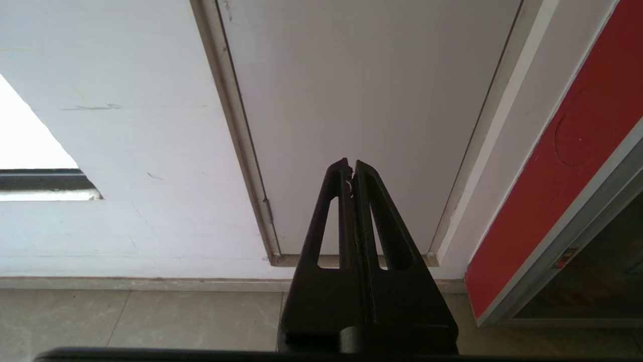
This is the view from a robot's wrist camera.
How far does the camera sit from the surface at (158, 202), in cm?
Roughly 92.1 centimeters
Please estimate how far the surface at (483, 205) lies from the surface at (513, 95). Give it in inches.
Roughly 12.7 inches
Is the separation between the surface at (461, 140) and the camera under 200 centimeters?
Yes
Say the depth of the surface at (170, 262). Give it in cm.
Roughly 115.3 centimeters
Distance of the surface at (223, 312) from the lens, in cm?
Roughly 115.7 centimeters
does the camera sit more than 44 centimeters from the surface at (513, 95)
Yes
